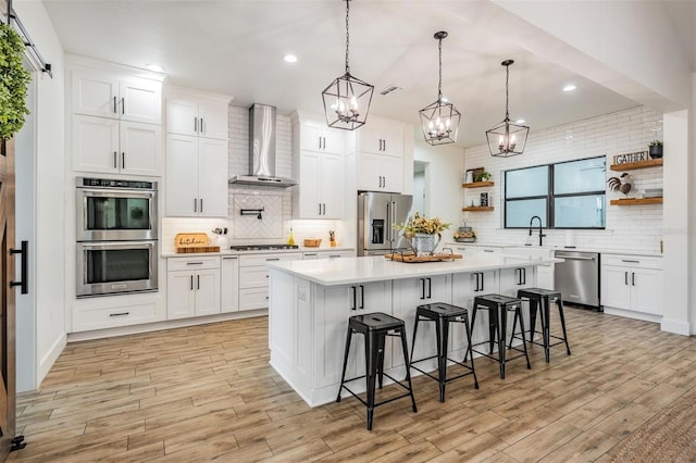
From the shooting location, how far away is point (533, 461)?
193cm

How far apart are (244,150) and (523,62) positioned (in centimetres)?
393

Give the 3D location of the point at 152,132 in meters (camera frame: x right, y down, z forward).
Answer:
(-2.34, -1.20, 4.30)

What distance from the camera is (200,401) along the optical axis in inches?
102

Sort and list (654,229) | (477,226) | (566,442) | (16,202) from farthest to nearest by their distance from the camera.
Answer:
(477,226), (654,229), (16,202), (566,442)

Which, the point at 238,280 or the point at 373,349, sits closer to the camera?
the point at 373,349

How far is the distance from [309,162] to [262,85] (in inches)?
55.1

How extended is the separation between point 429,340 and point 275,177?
131 inches

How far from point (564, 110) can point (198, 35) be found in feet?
16.8

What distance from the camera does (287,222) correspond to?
5.89 meters

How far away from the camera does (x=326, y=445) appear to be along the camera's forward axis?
207 cm

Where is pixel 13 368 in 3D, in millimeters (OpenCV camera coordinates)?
(-1921, 790, 2057)

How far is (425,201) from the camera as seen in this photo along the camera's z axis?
7598mm

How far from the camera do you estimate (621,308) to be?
5051 millimetres

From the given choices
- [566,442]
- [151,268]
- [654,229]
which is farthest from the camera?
[654,229]

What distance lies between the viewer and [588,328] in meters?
4.46

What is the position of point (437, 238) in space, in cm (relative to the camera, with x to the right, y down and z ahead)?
(94, 7, 376)

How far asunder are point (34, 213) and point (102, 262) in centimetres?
135

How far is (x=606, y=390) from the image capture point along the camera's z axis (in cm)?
277

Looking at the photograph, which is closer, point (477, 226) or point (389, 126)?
point (389, 126)

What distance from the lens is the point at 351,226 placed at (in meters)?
5.82

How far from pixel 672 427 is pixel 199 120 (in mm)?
5507

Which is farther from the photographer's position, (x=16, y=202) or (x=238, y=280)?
(x=238, y=280)
